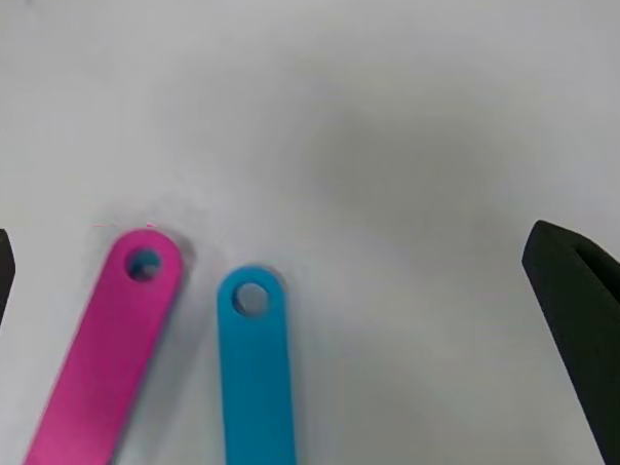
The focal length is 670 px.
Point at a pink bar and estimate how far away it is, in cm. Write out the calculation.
Location: (82, 423)
Edge pixels: (40, 421), (114, 451)
Size in the image = √((114 − 40)² + (451 − 421)²) = 80 px
True size ≈ 2.0 cm
Distance from the camera = focal length × true size / size in the image = 670 × 2.0 / 80 = 16.8 cm
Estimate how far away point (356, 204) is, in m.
0.182
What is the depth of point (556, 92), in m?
0.185
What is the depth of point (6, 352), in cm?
18.1
